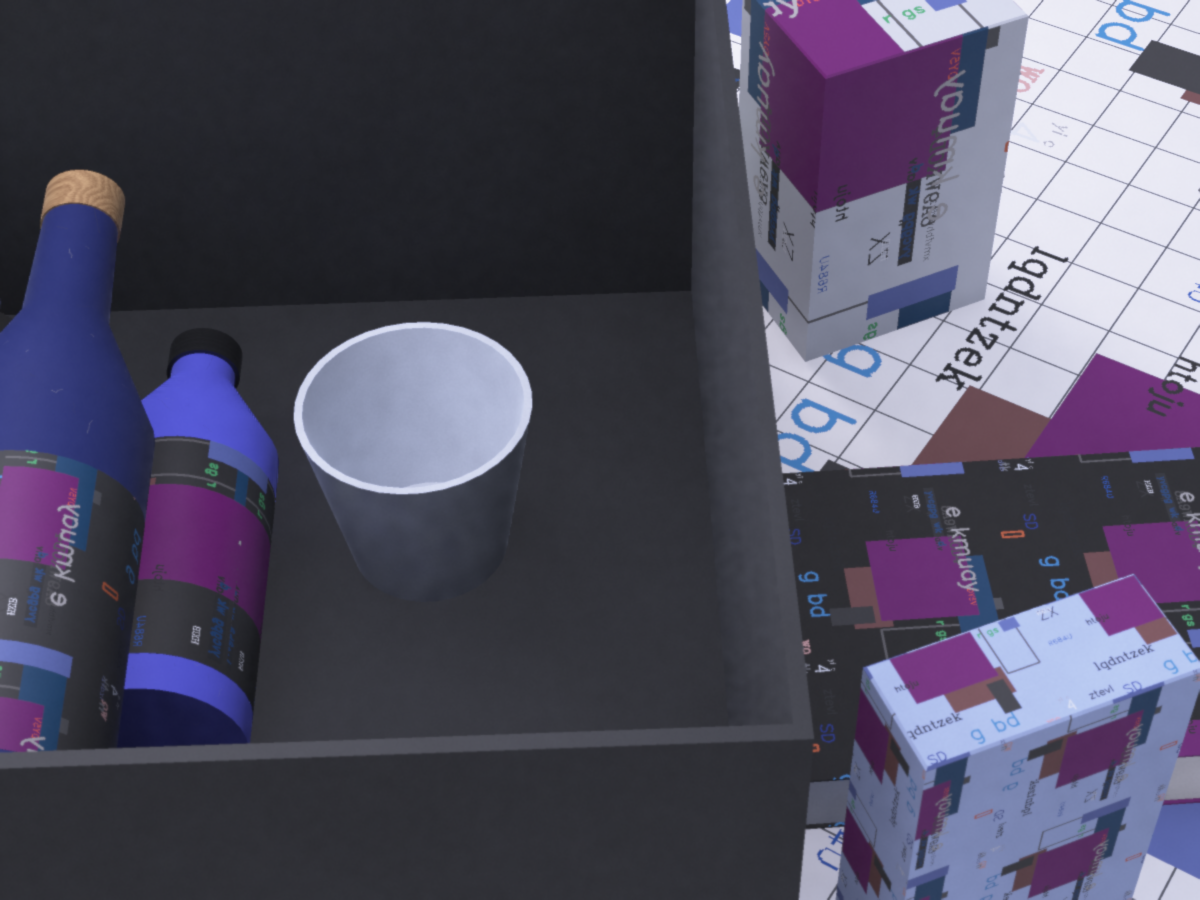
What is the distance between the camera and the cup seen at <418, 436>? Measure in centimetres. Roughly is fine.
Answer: 84 cm
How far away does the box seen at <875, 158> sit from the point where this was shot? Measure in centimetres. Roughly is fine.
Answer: 83 cm
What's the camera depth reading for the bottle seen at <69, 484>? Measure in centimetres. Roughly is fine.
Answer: 68 cm
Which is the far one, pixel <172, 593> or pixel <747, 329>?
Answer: Pixel <172, 593>
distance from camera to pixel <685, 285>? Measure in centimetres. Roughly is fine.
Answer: 93 cm
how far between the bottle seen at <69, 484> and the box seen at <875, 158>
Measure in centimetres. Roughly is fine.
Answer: 35 cm
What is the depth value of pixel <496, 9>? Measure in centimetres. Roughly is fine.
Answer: 82 cm
